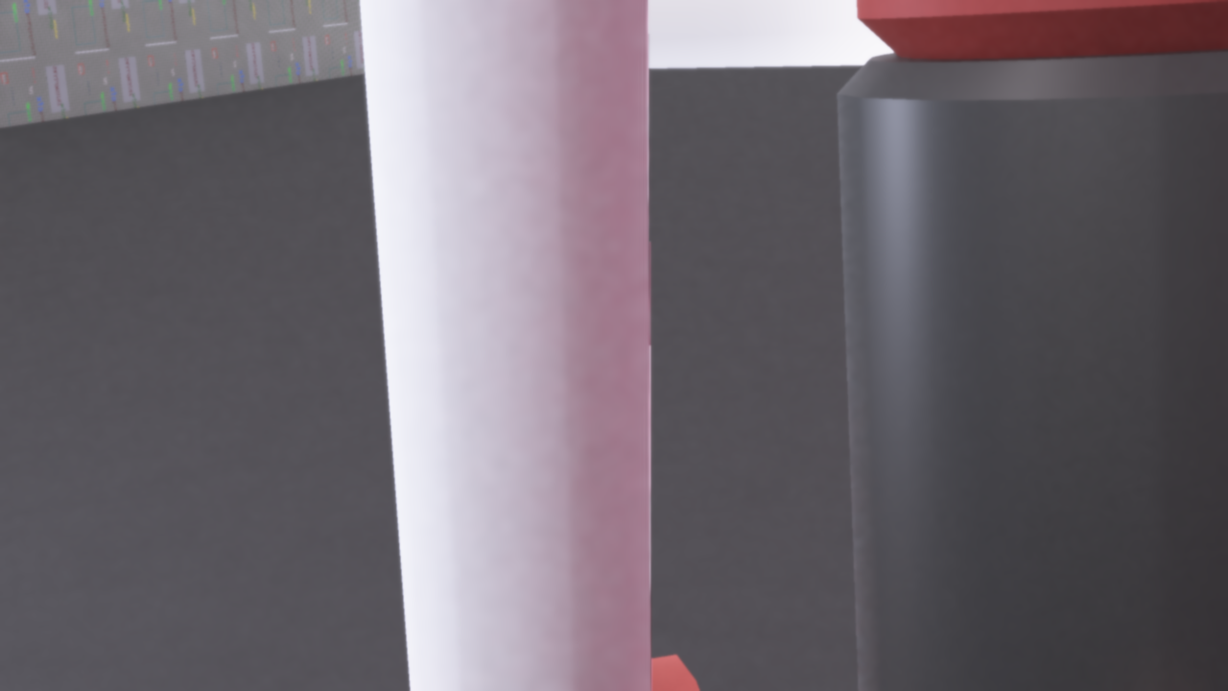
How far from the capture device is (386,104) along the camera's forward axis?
35.9 centimetres

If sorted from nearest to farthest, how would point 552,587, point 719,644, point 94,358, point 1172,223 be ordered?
point 1172,223, point 552,587, point 719,644, point 94,358

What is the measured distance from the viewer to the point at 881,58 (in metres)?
0.125

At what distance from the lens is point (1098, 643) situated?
0.356 feet

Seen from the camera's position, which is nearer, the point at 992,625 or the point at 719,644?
the point at 992,625

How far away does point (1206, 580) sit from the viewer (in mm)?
105

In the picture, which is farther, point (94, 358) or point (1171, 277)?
point (94, 358)

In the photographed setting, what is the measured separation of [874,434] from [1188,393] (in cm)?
2.5

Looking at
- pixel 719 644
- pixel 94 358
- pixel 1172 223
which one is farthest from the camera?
pixel 94 358

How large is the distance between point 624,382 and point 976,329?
27.7 cm

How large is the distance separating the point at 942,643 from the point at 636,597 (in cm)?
30.0

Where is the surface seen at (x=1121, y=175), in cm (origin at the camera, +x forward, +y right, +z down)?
(10.2, 3.1, -1.0)

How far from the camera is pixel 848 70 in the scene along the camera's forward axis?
478.8 centimetres

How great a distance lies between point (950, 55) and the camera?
11.5cm

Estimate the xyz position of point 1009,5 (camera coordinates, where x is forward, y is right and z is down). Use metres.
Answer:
(0.107, 0.025, -0.022)

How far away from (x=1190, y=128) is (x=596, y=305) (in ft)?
0.900

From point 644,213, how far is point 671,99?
3.907m

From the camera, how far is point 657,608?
3.282ft

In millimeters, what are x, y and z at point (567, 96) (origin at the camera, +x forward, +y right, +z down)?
(349, -10, -52)

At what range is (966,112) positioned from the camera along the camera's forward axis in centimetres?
10.7

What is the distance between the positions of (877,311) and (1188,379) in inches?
0.91

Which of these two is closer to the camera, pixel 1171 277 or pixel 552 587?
pixel 1171 277

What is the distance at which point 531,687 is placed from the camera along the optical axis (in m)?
0.404
